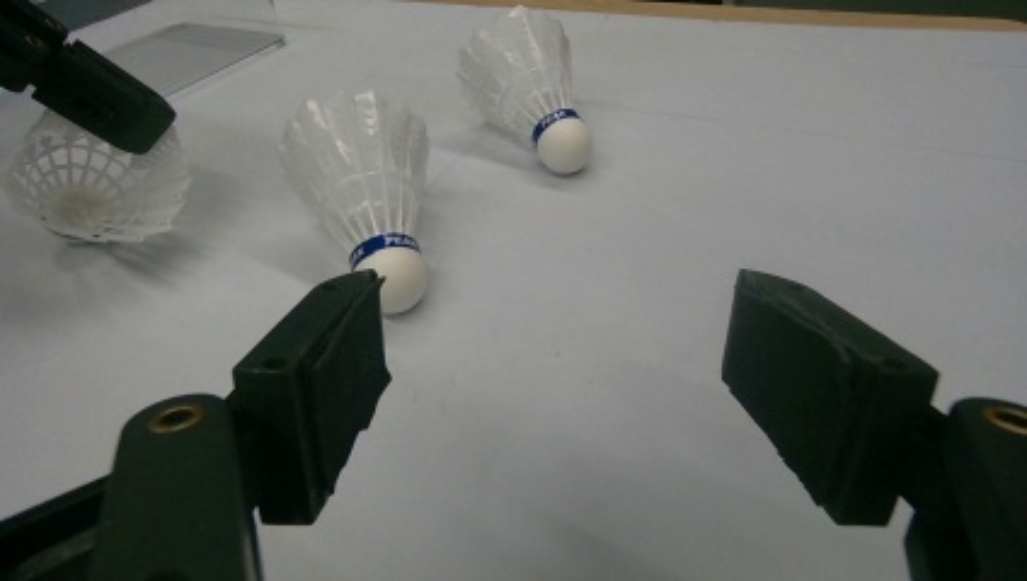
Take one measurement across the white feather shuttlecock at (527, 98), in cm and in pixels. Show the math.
Real size ≈ 4.6 cm
Endpoints: (487, 119), (569, 77)
Size in pixels = √((569 − 487)² + (119 − 77)²) = 92 px
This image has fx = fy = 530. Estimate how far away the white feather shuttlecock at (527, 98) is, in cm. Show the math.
Distance = focal length × real size / size in pixels = 530 × 4.6 / 92 = 26.5 cm
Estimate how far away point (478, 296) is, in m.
0.197
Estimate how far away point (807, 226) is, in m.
0.211
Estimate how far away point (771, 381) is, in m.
0.086
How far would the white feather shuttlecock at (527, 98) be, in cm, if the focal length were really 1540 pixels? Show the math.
Distance = focal length × real size / size in pixels = 1540 × 4.6 / 92 = 77.0 cm
